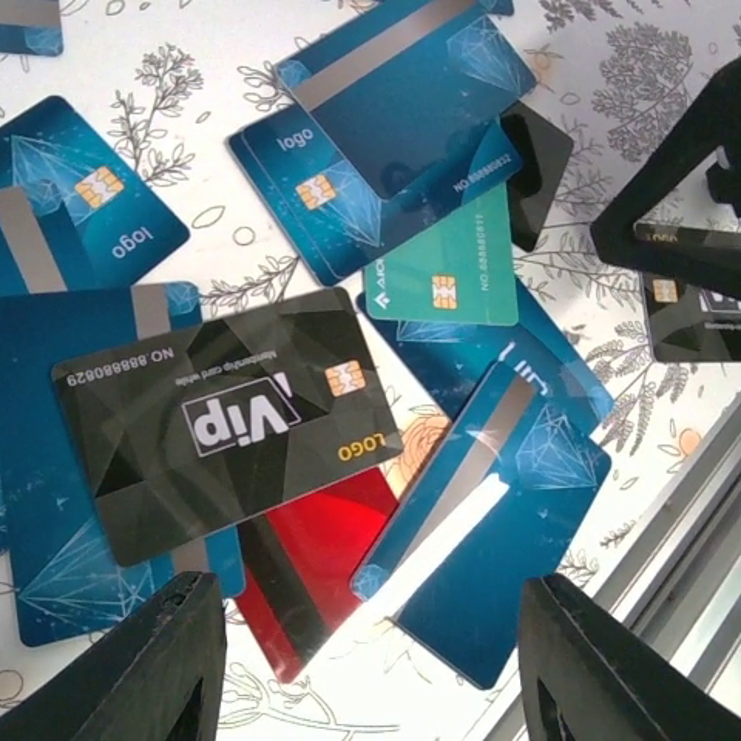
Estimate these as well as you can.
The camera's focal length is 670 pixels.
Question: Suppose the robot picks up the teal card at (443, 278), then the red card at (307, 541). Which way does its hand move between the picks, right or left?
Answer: left

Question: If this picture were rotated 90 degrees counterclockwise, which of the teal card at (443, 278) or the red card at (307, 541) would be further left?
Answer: the teal card

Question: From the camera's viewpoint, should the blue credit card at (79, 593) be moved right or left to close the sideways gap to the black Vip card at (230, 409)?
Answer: right

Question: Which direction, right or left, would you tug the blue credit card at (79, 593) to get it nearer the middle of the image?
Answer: right

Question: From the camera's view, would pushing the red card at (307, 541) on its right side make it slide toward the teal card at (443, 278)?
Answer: no

